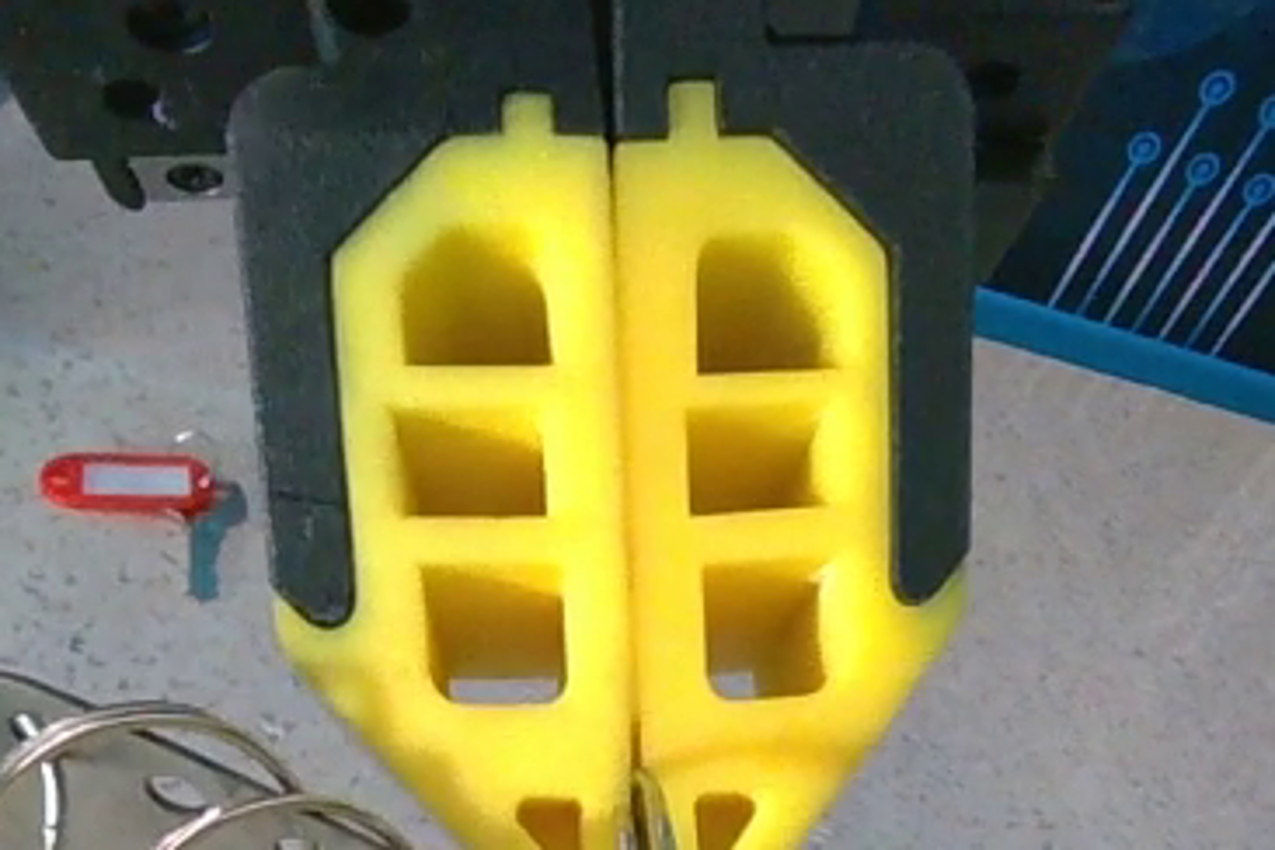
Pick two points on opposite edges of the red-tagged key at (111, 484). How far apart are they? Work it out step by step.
Physical span ≈ 4.8 cm
Opposite edges: (40, 484), (214, 484)
Span in the image = 214 - 40 = 174 px
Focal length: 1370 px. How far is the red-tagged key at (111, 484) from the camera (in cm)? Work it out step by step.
Depth = focal length × physical span / span in the image = 1370 × 4.8 / 174 = 37.8 cm
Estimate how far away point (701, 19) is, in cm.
9.5
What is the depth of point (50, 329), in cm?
44.1
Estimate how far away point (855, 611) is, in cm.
10.0
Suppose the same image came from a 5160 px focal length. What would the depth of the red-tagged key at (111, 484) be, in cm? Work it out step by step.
Depth = focal length × physical span / span in the image = 5160 × 4.8 / 174 = 142.3 cm
